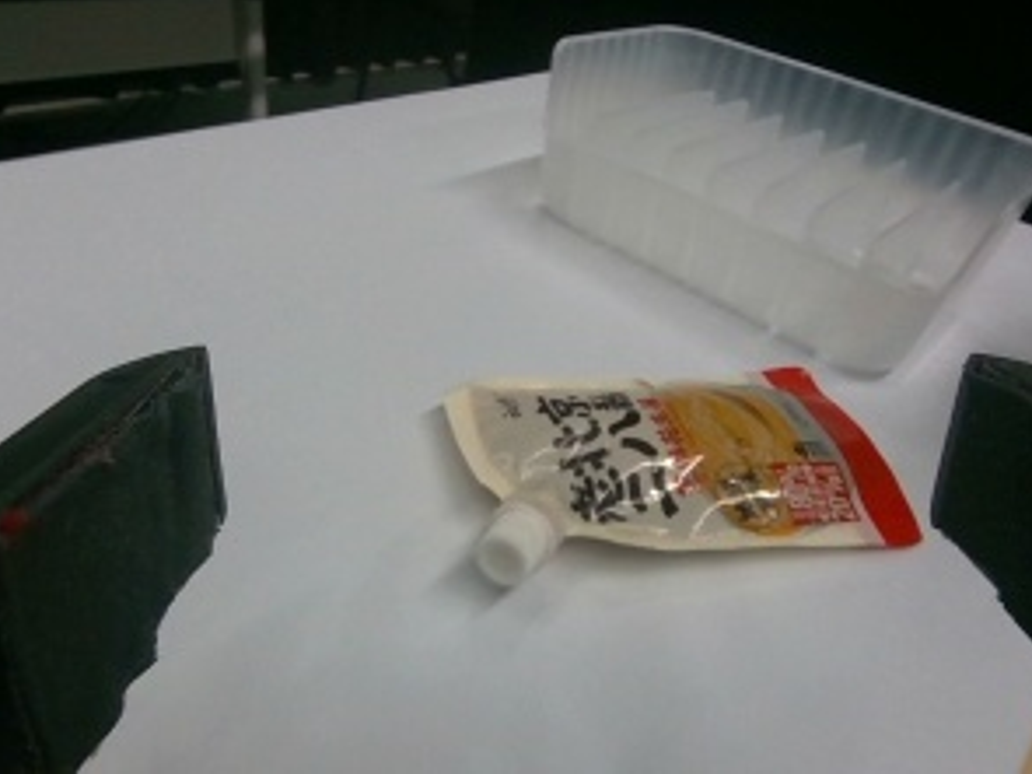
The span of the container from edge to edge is 224 millimeters.
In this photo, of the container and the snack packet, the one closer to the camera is the snack packet.
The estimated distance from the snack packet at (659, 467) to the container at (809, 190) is 189 millimeters.
